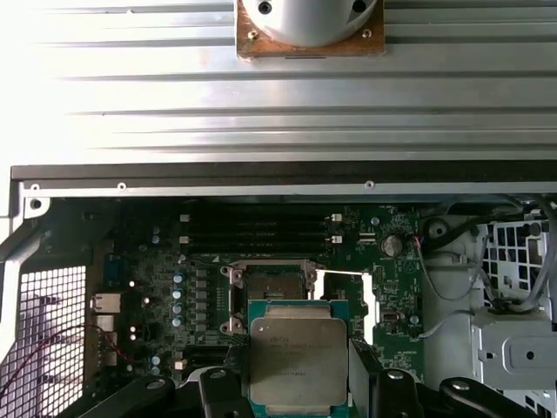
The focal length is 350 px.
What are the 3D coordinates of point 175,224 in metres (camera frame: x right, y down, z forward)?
(-0.102, 0.011, 0.338)

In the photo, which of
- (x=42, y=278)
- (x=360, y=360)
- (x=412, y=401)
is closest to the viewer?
(x=412, y=401)

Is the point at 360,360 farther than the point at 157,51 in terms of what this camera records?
No

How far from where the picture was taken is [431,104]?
366 mm

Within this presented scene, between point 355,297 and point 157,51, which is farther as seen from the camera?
point 157,51

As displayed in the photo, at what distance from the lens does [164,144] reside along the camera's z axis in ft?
1.208

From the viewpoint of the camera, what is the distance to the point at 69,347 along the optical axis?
27.8 cm

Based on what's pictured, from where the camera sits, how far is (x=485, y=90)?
1.200 feet

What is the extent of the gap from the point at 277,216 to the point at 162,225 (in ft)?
0.373

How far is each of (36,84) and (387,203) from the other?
40.1cm

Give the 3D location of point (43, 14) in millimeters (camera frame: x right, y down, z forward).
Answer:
(-265, -224, 385)

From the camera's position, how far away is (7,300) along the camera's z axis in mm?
204

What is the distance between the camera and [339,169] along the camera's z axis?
18.9 cm

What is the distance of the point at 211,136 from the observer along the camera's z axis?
1.207 feet

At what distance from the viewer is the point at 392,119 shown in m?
0.366

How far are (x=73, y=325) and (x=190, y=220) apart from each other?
130 mm

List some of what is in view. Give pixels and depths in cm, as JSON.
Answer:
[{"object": "cpu", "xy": [298, 355], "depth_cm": 15.1}]

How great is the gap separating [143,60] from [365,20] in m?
0.244
